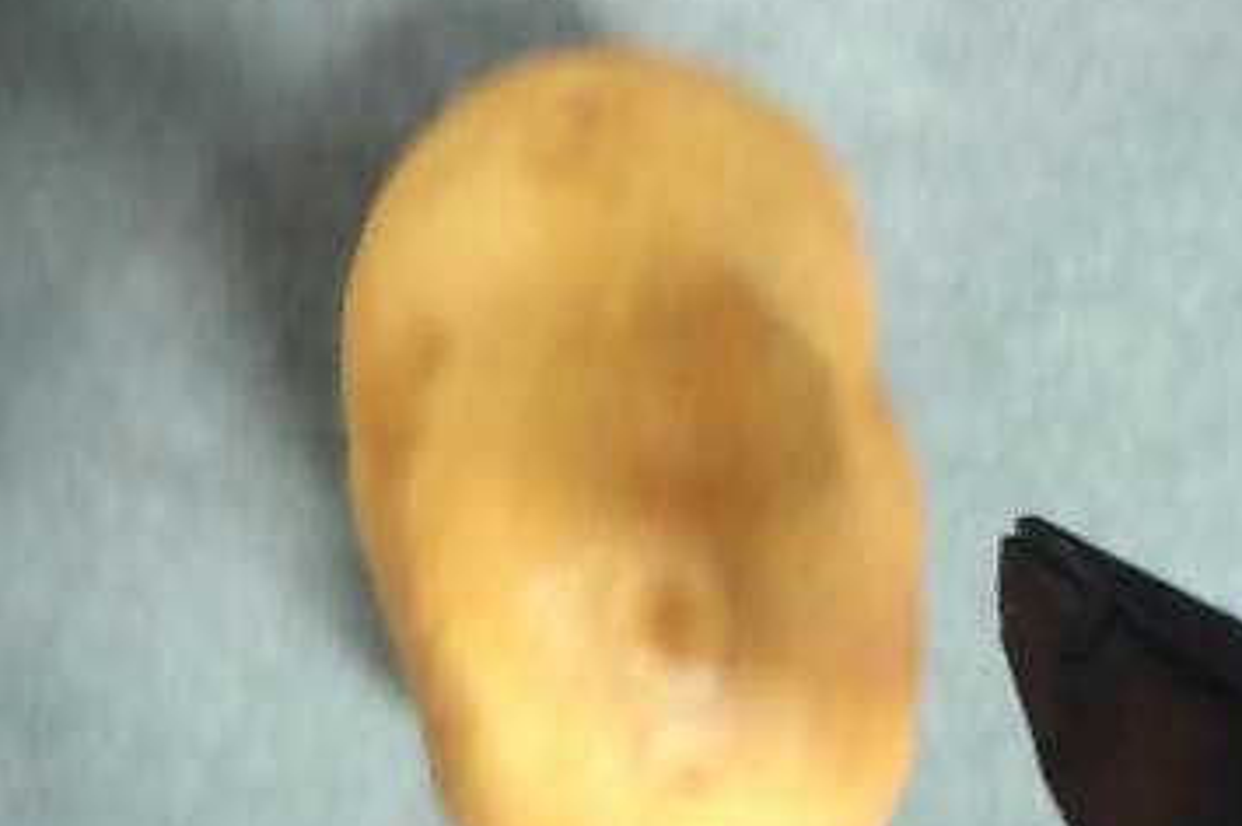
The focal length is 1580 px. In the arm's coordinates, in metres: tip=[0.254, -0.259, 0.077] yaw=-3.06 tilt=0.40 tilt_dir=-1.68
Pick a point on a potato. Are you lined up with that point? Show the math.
Potato: at (638, 484)
Going straight down, the gripper lands at: (456, 547)
Gap right in the image ≈ 0.017 m
Gap up in the image ≈ 0.006 m
Image right, in the arm's axes = (cos(yaw), sin(yaw)) = (cos(-3.06), sin(-3.06)) = (-0.997, -0.082)
Image up, in the arm's axes = (-sin(yaw), cos(yaw)) = (0.082, -0.997)
Move = gap right · image right + gap up · image up = 0.017 · (-0.997, -0.082) + 0.006 · (0.082, -0.997) = (-0.016, -0.007) m
Goal = tip + move = (0.254, -0.259) + (-0.016, -0.007) = (0.238, -0.266) m
Length of the move = √((-0.016)² + (-0.007)²) = 0.017 m
Lined up (within 0.02 m)? 0.017 < 0.02, so yes
